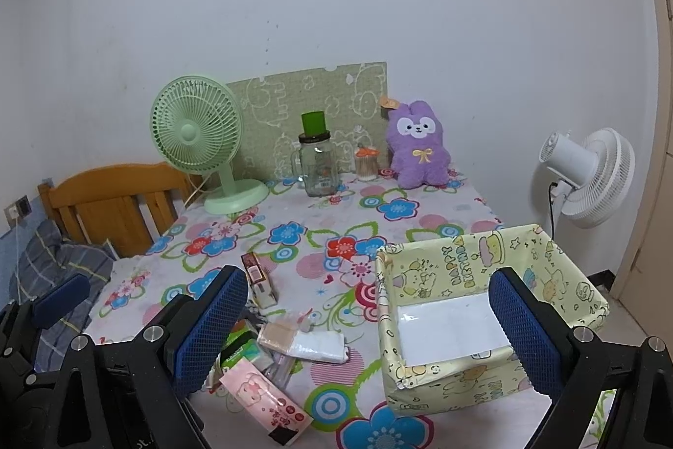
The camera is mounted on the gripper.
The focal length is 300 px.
What's the camera depth reading for the purple plush bunny near <414, 133>? (in millimeters) Answer in JSON. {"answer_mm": 668}
Compare the yellow patterned box near <439, 270> with the green desk fan near <194, 115>: which one is closer to the camera? Answer in JSON. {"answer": "yellow patterned box"}
Does the purple plush bunny near <414, 133> surpass 70 mm in width? Answer in JSON. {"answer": true}
